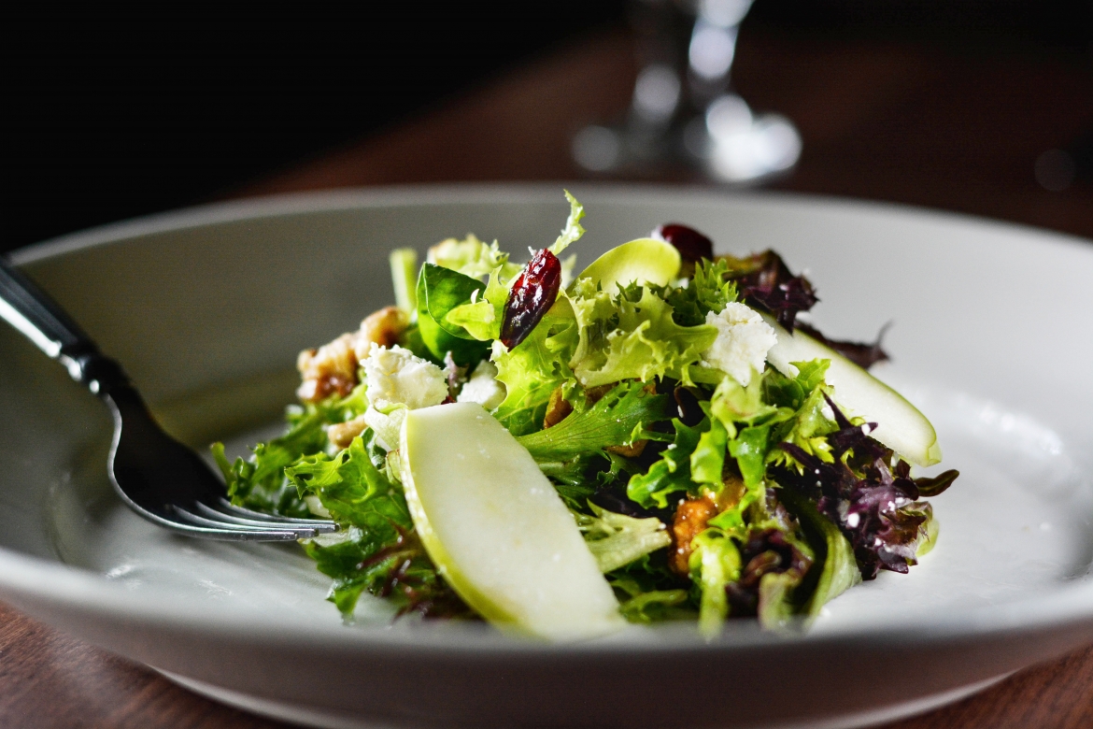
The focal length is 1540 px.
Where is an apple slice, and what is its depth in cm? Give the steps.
Position in the image: (501, 527)
Opposite edges: (411, 411), (586, 636)
Apparent size = sqrt((586 - 411)^2 + (636 - 411)^2) = 285 px
Real size: about 5.1 cm
Depth = focal length * real size / apparent size = 1540 * 5.1 / 285 = 27.6 cm
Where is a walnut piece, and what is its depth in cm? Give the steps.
Position in the image: (347, 355)
Opposite edges: (296, 394), (403, 311)
Apparent size = sqrt((403 - 296)^2 + (394 - 311)^2) = 135 px
Real size: about 3.2 cm
Depth = focal length * real size / apparent size = 1540 * 3.2 / 135 = 36.5 cm
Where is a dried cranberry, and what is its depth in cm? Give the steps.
Position in the image: (531, 297)
Opposite edges: (506, 346), (553, 253)
Apparent size = sqrt((553 - 506)^2 + (346 - 253)^2) = 104 px
Real size: about 2.0 cm
Depth = focal length * real size / apparent size = 1540 * 2.0 / 104 = 29.6 cm
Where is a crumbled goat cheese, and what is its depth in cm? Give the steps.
Position in the image: (398, 389)
Opposite edges: (379, 444), (413, 354)
Apparent size = sqrt((413 - 379)^2 + (444 - 354)^2) = 96 px
Real size: about 1.9 cm
Depth = focal length * real size / apparent size = 1540 * 1.9 / 96 = 30.5 cm
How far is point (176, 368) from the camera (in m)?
0.39
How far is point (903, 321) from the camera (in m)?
0.42
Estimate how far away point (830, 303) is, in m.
0.43
